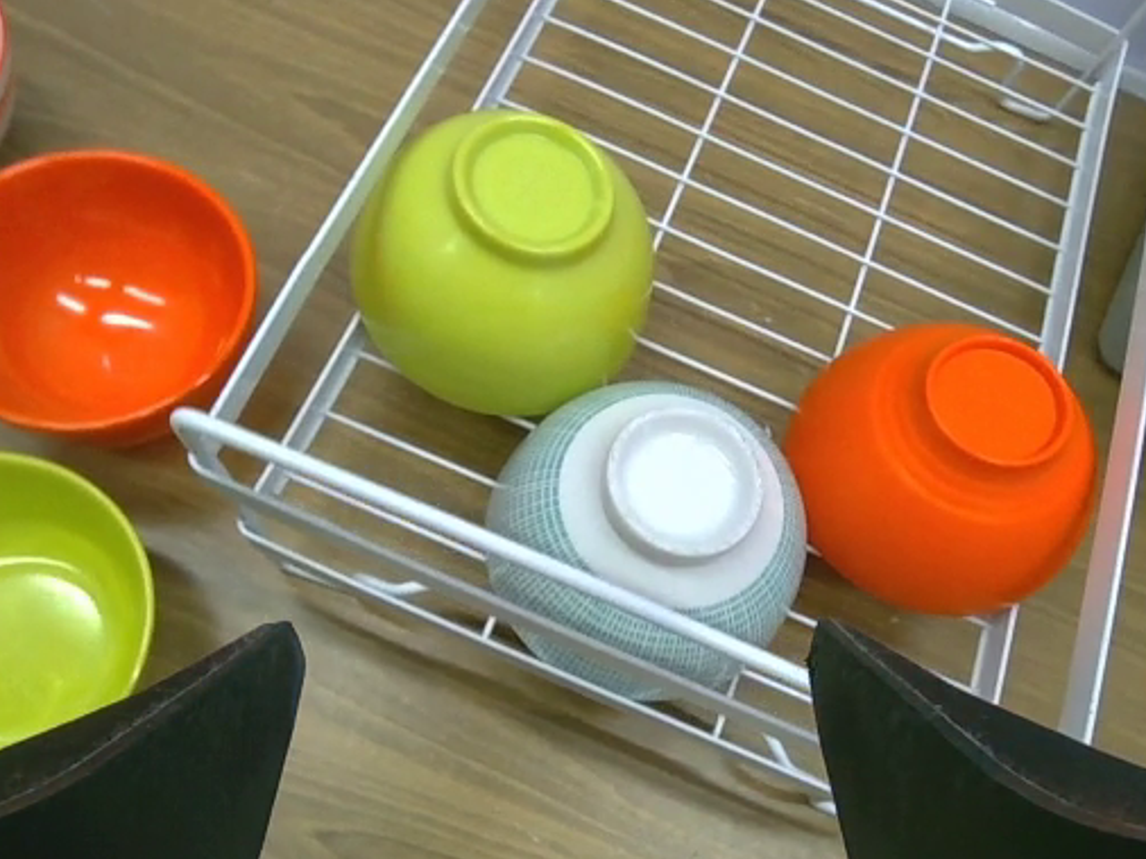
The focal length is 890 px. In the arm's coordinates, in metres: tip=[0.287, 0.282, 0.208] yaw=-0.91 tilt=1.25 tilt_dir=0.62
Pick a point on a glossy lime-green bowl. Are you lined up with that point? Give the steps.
Glossy lime-green bowl: pixel (503, 245)
Where the gripper would land if it went straight down: (497, 771)
Error right in the picture ≈ -0.009 m
Error up in the picture ≈ 0.144 m
Picture right, in the arm's axes = (cos(yaw), sin(yaw)) = (cos(-0.91), sin(-0.91)) = (0.614, -0.790)
Picture up, in the arm's axes = (-sin(yaw), cos(yaw)) = (0.790, 0.614)
Move = error right * picture right + error up * picture up = -0.009 * (0.614, -0.790) + 0.144 * (0.790, 0.614) = (0.108, 0.096) m
Goal = tip + move = (0.287, 0.282) + (0.108, 0.096) = (0.395, 0.378) m
Distance to move = sqrt(0.108^2 + 0.096^2) = 0.144 m
Lined up (within 0.02 m)? 0.144 >= 0.02, so no
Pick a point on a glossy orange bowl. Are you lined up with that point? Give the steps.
Glossy orange bowl: pixel (936, 445)
Where the gripper would land if it went straight down: (497, 771)
Error right in the picture ≈ 0.130 m
Error up in the picture ≈ 0.090 m
Picture right, in the arm's axes = (cos(yaw), sin(yaw)) = (cos(-0.91), sin(-0.91)) = (0.614, -0.790)
Picture up, in the arm's axes = (-sin(yaw), cos(yaw)) = (0.790, 0.614)
Move = error right * picture right + error up * picture up = 0.130 * (0.614, -0.790) + 0.090 * (0.790, 0.614) = (0.151, -0.047) m
Goal = tip + move = (0.287, 0.282) + (0.151, -0.047) = (0.438, 0.235) m
Distance to move = sqrt(0.151^2 + (-0.047)^2) = 0.158 m
Lined up (within 0.02 m)? 0.158 >= 0.02, so no
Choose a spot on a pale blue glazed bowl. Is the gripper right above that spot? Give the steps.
Pale blue glazed bowl: pixel (710, 477)
Where the gripper would land if it went straight down: (497, 771)
Error right in the picture ≈ 0.055 m
Error up in the picture ≈ 0.075 m
Picture right, in the arm's axes = (cos(yaw), sin(yaw)) = (cos(-0.91), sin(-0.91)) = (0.614, -0.790)
Picture up, in the arm's axes = (-sin(yaw), cos(yaw)) = (0.790, 0.614)
Move = error right * picture right + error up * picture up = 0.055 * (0.614, -0.790) + 0.075 * (0.790, 0.614) = (0.093, 0.003) m
Goal = tip + move = (0.287, 0.282) + (0.093, 0.003) = (0.380, 0.285) m
Distance to move = sqrt(0.093^2 + 0.003^2) = 0.093 m
Lined up (within 0.02 m)? 0.093 >= 0.02, so no
